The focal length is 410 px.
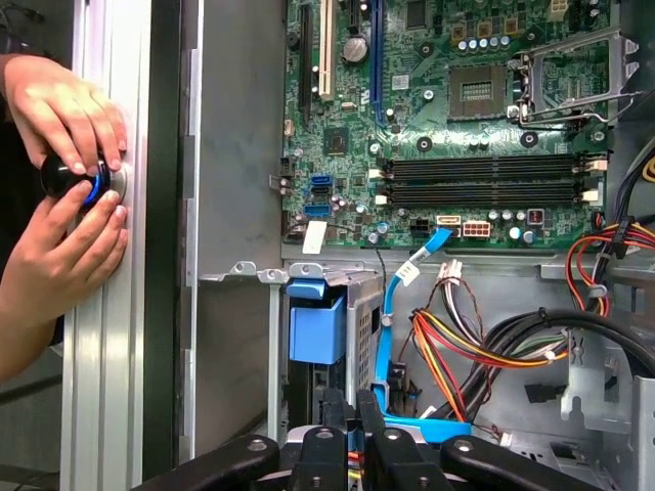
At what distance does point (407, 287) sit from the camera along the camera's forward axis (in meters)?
0.33

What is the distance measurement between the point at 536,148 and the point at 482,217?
2.47 inches

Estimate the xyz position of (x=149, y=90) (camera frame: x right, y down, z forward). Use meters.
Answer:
(-0.091, -0.083, 0.207)

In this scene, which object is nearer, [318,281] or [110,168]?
[318,281]

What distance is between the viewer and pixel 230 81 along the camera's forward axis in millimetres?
282

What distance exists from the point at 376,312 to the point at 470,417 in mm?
90

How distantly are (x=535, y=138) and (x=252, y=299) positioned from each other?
9.65 inches

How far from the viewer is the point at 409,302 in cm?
33.2

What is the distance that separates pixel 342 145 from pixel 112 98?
27.6 centimetres

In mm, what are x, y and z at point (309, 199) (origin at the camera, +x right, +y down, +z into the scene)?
(-15, -44, 348)

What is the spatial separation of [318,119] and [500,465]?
11.96 inches

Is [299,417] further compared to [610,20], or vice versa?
[610,20]

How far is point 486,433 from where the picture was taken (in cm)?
31.7

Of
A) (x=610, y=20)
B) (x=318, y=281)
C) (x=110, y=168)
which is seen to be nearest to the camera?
(x=318, y=281)

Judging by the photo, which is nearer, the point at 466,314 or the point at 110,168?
the point at 466,314

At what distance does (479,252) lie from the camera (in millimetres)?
316

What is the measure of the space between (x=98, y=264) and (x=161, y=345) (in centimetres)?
25.9

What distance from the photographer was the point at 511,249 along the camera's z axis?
0.986 ft

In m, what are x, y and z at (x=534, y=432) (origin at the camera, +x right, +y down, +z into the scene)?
(0.160, 0.140, 0.309)

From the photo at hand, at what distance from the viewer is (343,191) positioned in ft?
1.12

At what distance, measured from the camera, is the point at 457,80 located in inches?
12.24

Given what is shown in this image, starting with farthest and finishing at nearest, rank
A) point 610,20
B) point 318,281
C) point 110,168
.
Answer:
1. point 110,168
2. point 610,20
3. point 318,281

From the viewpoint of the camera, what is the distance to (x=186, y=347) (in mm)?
207
